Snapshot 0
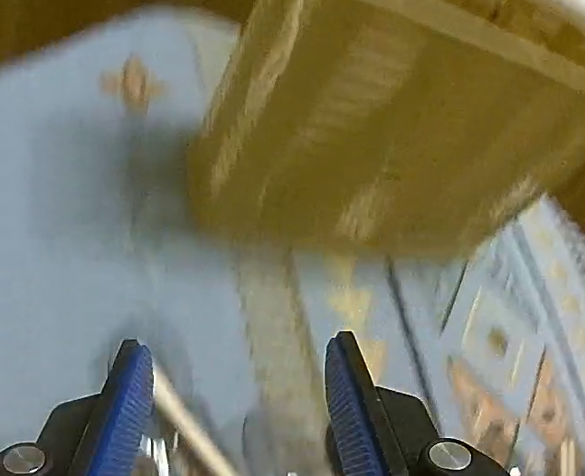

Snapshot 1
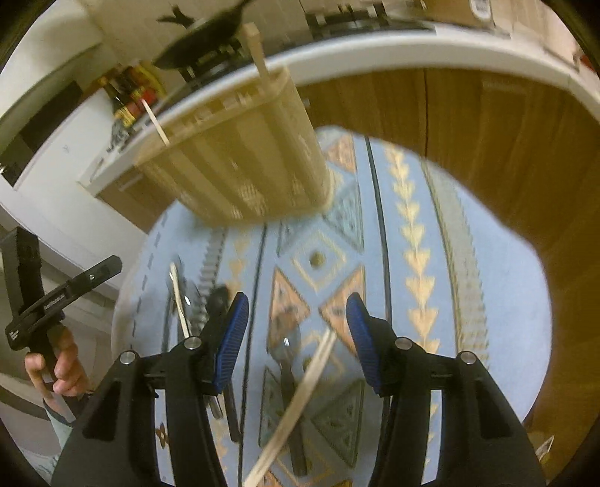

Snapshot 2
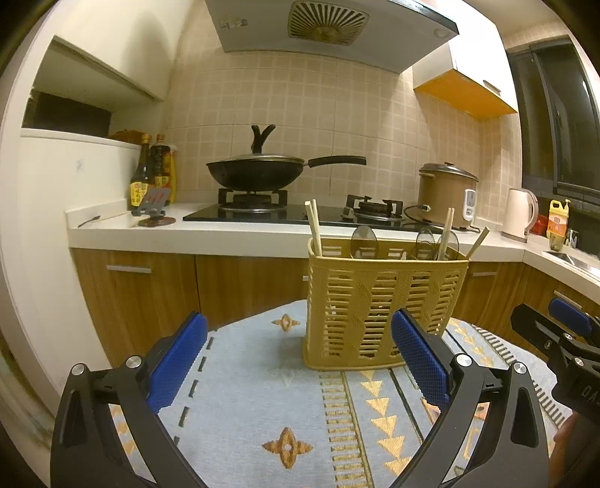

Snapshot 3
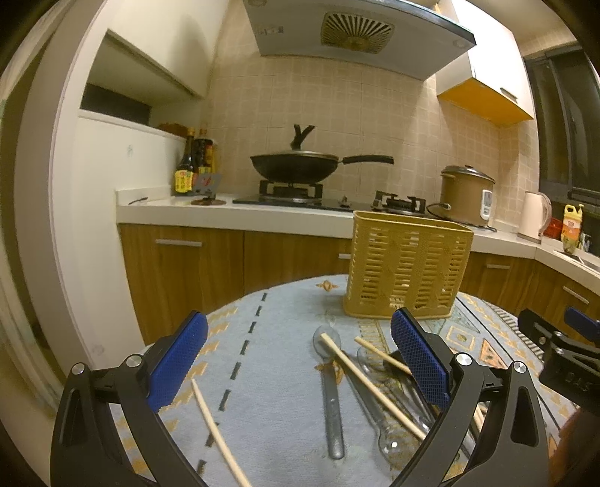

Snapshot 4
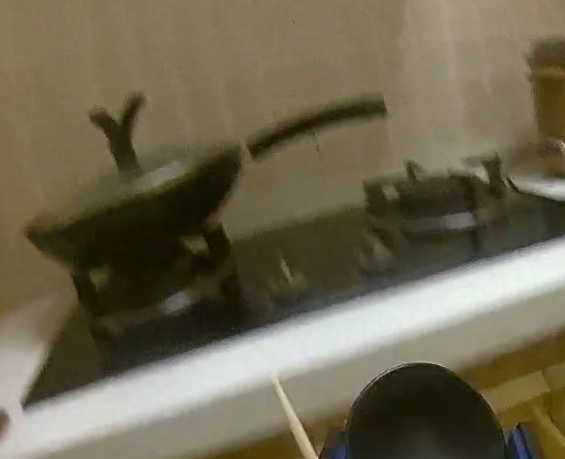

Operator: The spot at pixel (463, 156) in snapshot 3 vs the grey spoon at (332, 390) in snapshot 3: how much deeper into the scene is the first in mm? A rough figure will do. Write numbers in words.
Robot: eight hundred millimetres
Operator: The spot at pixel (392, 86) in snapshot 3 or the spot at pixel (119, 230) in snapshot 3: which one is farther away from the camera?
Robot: the spot at pixel (392, 86) in snapshot 3
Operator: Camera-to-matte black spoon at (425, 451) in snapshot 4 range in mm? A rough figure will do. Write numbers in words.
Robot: one hundred four millimetres
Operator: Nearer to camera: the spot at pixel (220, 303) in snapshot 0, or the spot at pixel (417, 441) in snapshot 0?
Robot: the spot at pixel (417, 441) in snapshot 0
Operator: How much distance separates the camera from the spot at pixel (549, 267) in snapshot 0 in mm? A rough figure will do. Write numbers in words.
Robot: three hundred sixty-seven millimetres
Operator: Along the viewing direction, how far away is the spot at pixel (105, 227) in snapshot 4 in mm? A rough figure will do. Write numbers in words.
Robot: five hundred seventy-five millimetres
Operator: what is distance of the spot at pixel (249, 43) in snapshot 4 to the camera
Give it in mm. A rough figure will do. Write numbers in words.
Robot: nine hundred thirty-three millimetres
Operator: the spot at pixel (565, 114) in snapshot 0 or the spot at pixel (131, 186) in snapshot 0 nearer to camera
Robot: the spot at pixel (565, 114) in snapshot 0
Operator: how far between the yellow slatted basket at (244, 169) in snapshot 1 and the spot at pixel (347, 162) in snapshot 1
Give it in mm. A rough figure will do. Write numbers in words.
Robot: one hundred thirty-six millimetres
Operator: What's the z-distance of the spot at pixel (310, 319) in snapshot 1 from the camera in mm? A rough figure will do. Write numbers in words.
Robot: one hundred ninety-nine millimetres
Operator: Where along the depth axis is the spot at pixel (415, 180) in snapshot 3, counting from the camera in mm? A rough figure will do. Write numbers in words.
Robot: one thousand forty-one millimetres
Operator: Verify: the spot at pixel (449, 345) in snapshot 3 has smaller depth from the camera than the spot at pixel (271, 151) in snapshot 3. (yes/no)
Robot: yes
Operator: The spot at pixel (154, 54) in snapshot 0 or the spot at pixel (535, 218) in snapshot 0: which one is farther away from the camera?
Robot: the spot at pixel (535, 218) in snapshot 0
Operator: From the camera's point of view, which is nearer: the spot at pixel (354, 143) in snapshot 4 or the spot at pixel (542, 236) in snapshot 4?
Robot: the spot at pixel (542, 236) in snapshot 4
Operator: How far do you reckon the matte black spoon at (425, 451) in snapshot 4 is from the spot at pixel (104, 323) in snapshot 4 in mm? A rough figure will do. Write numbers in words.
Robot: five hundred ninety-seven millimetres
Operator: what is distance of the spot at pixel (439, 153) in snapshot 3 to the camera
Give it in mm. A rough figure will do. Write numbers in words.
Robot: nine hundred ninety-five millimetres
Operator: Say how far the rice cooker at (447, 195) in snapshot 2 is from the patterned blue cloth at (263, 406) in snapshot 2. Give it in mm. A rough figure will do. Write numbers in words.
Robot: eight hundred seventy-one millimetres
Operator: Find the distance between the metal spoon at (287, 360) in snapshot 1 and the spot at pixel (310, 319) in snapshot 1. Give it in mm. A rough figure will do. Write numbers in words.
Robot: forty-four millimetres
